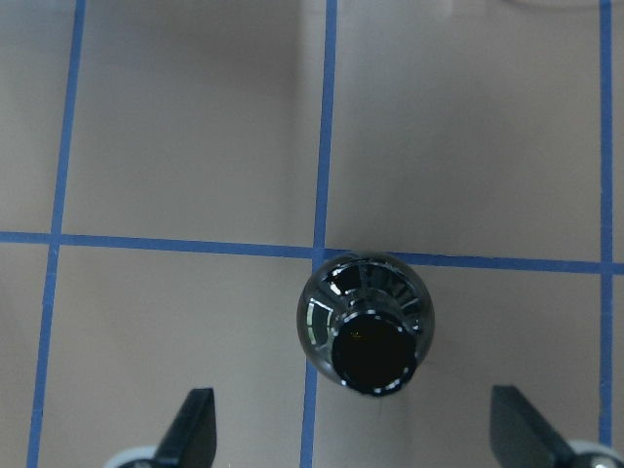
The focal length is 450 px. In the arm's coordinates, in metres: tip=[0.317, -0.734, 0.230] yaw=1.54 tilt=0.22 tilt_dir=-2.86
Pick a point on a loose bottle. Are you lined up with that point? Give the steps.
Loose bottle: at (371, 326)
Going straight down, the gripper lands at: (348, 330)
Error right in the image ≈ 0.007 m
Error up in the image ≈ 0.028 m
Image right, in the arm's axes = (cos(yaw), sin(yaw)) = (cos(1.54), sin(1.54)) = (0.031, 1.000)
Image up, in the arm's axes = (-sin(yaw), cos(yaw)) = (-1.000, 0.031)
Move = error right × image right + error up × image up = 0.007 × (0.031, 1.000) + 0.028 × (-1.000, 0.031) = (-0.028, 0.008) m
Goal = tip + move = (0.317, -0.734) + (-0.028, 0.008) = (0.289, -0.726) m
Length of the move = √((-0.028)² + 0.008²) = 0.029 m
Lined up (within 0.02 m)? 0.029 ≥ 0.02, so no
